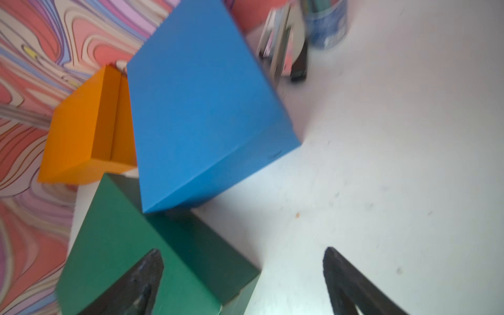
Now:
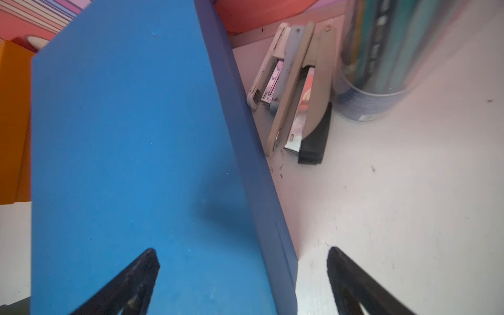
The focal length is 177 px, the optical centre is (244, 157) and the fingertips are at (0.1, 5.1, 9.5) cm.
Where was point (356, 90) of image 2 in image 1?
[316, 19]
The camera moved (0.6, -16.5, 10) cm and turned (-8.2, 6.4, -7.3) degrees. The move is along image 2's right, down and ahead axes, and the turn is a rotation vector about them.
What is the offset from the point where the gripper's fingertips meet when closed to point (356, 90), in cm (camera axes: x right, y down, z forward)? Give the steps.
In image 1: (316, 19)
Lens distortion: small, but non-square pixels can throw off triangulation
Estimated depth ≈ 14.6 cm
Right of the camera ≈ 9.2 cm
Down from the camera ≈ -5.2 cm
From the fingertips = (right, down, depth) − fingertips = (9.2, -5.2, 14.6) − (0.1, 5.1, 9.5) = (9.1, -10.3, 5.1) cm
Between the fingers? no
